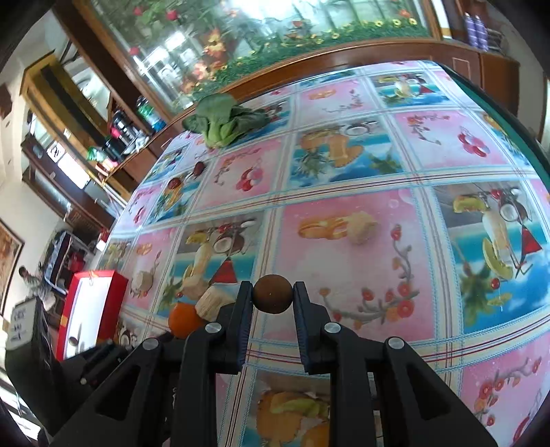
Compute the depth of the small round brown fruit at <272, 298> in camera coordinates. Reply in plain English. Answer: The camera sees the small round brown fruit at <272, 298> at a depth of 11.3 centimetres.
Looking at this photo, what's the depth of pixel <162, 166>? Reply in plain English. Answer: From the look of it, pixel <162, 166> is 49.7 centimetres from the camera.
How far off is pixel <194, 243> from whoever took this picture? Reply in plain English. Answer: Along the camera's viewing axis, pixel <194, 243> is 24.6 centimetres out.
